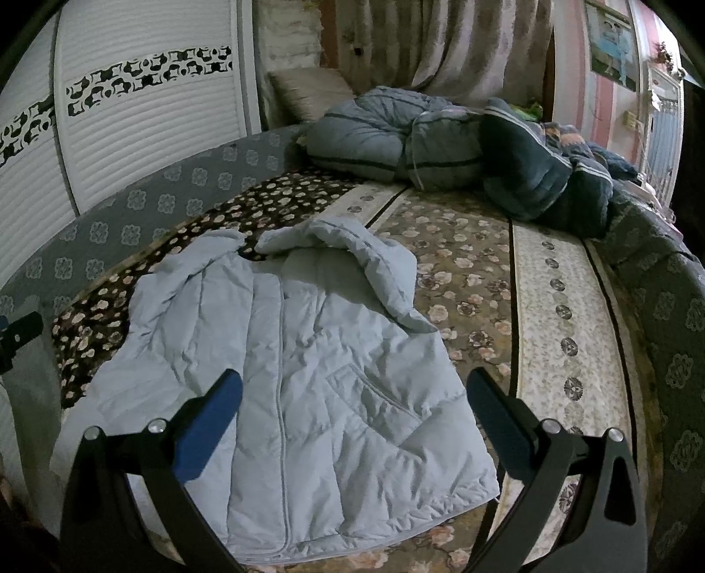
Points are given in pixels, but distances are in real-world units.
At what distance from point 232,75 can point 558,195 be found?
159.7cm

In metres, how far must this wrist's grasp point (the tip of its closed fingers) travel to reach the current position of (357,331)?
0.295

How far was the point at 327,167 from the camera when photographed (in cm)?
116.7

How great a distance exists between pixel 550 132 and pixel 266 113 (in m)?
1.644

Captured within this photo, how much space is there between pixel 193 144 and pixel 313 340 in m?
1.220

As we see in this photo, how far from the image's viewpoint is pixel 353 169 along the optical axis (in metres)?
1.088

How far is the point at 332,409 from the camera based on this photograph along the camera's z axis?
0.312 m

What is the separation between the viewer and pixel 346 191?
99.9cm

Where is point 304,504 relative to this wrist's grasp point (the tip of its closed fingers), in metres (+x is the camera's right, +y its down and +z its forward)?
(-0.050, 0.175, 0.074)

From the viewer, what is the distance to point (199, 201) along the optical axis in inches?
35.22

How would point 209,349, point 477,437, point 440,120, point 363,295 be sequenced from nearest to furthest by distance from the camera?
point 477,437, point 209,349, point 363,295, point 440,120

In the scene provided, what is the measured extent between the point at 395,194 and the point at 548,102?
1454 millimetres

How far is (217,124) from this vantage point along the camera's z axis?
3.543ft

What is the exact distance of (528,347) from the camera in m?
0.423

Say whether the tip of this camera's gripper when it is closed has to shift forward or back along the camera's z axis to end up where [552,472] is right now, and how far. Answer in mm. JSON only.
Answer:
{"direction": "back", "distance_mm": 84}

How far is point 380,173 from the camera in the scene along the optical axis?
1042 millimetres

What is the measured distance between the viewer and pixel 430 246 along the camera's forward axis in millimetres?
676

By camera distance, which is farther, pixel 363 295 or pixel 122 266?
pixel 122 266

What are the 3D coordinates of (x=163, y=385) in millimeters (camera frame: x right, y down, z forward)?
(-277, 140, 306)

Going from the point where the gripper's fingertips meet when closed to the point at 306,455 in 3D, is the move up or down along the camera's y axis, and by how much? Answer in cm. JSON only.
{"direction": "down", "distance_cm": 14.2}

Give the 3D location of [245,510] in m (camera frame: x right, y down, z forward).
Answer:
(-0.106, 0.215, 0.183)

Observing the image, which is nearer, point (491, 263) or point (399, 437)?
point (399, 437)

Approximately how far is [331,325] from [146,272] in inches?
25.24

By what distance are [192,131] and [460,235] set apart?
126.3cm

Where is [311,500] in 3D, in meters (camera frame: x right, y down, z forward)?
(-0.042, 0.210, 0.209)

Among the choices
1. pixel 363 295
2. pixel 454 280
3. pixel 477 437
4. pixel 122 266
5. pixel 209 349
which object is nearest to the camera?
pixel 477 437

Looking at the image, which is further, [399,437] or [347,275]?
[347,275]
